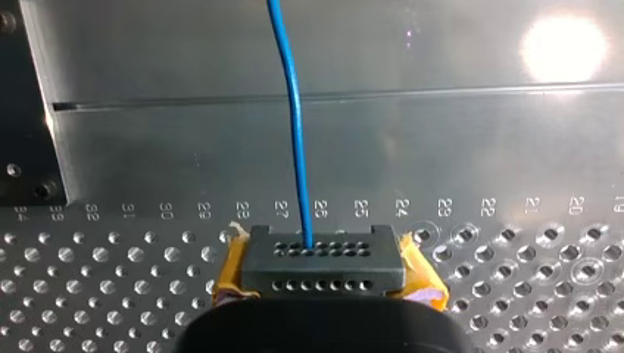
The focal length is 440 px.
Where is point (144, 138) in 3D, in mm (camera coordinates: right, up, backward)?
(-83, 24, -218)

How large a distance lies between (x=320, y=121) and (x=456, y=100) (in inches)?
2.44

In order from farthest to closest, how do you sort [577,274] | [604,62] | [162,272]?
[162,272] → [577,274] → [604,62]

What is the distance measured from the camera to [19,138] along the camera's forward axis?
0.219m

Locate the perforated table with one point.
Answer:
[515, 293]

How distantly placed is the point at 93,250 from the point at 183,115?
94mm

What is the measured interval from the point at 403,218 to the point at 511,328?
0.084 meters

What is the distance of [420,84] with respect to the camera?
0.648 feet

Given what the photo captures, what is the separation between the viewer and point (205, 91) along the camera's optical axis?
8.17 inches

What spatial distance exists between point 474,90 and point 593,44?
0.165 ft

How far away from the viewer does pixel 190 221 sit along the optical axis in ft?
0.754

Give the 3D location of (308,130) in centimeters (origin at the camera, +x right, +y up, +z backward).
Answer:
(-0.3, 2.8, -20.9)

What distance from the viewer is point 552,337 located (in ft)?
0.762

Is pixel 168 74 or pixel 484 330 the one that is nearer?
pixel 168 74

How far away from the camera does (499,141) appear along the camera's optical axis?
0.203 meters

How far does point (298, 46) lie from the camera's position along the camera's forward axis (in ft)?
0.647

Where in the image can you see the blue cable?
[295,116]

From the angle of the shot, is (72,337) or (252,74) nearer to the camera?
(252,74)

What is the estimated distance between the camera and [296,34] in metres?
0.195
